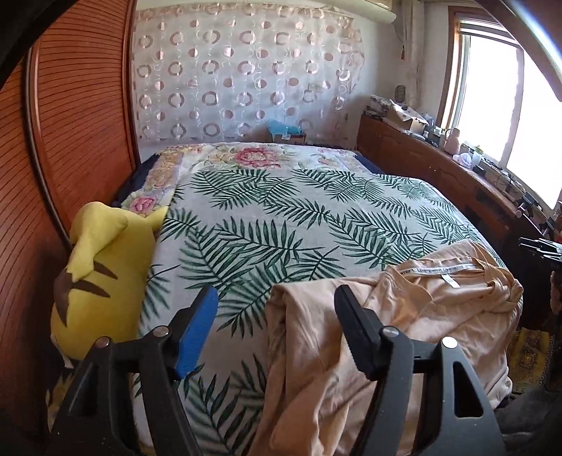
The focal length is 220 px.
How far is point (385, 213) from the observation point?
13.96 inches

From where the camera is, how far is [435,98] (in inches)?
50.93

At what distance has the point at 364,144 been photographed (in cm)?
201.1

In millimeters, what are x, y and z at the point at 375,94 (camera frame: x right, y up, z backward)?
(1077, 1528, -1776)

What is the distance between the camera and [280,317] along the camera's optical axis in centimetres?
18.2

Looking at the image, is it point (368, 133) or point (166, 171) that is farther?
point (368, 133)

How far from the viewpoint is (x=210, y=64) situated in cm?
137.7

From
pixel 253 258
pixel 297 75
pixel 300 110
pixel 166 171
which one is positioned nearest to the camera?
pixel 253 258

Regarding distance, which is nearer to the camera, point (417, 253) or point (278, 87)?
point (417, 253)

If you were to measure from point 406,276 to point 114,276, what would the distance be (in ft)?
1.560

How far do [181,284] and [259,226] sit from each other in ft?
0.430

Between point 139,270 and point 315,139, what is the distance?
2.069 meters

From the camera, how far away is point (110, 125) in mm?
669

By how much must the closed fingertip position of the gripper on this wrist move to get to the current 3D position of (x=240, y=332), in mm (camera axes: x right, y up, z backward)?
(-32, -53, -52)

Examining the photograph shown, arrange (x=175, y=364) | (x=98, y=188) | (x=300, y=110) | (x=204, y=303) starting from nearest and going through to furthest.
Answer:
1. (x=175, y=364)
2. (x=204, y=303)
3. (x=98, y=188)
4. (x=300, y=110)

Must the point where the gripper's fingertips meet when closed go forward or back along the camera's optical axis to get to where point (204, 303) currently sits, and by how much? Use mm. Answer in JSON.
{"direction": "back", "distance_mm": 33}

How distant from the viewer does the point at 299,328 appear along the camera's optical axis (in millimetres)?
158

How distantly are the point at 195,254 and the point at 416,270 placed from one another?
0.882 feet

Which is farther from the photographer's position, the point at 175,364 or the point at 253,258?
the point at 253,258

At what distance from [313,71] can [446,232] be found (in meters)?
1.975

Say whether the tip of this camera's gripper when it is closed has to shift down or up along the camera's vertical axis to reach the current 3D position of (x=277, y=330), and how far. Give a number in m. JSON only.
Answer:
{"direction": "down", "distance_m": 0.047}

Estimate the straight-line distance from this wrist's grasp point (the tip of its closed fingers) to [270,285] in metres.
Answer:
0.097

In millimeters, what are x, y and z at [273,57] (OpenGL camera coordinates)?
(-11, 1601, -1448)

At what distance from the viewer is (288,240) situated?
279mm

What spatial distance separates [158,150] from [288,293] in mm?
2170

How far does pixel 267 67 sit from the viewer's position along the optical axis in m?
1.513

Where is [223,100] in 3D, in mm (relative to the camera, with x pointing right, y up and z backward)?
(-468, 1232, -1642)
